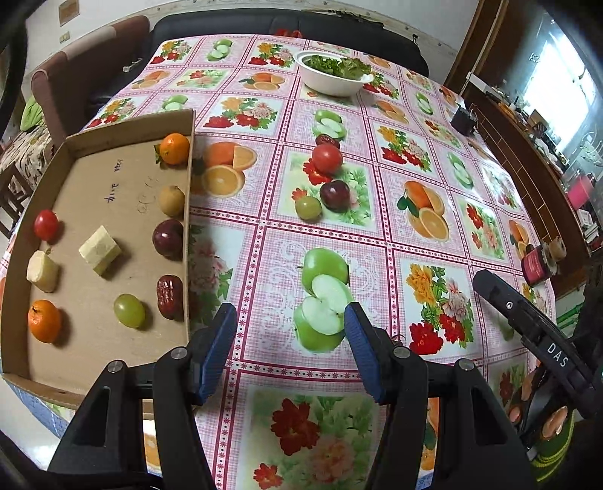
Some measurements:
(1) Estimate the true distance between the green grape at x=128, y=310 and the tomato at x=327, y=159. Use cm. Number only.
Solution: 22.5
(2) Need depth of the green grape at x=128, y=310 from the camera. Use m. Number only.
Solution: 0.127
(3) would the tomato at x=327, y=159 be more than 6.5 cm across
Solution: Nope.
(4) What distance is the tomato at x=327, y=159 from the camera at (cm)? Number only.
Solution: 22.8
